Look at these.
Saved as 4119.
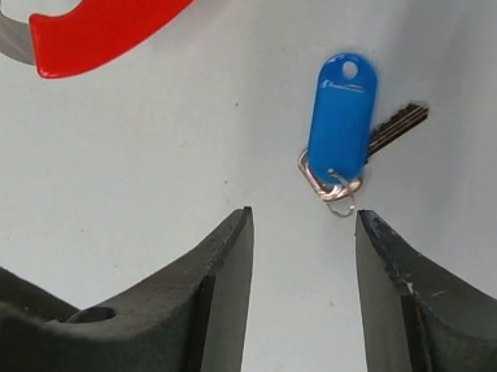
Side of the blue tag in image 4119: right.
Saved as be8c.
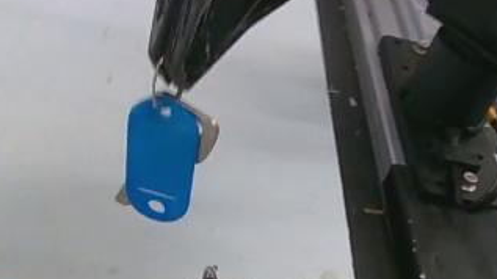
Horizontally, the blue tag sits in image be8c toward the left.
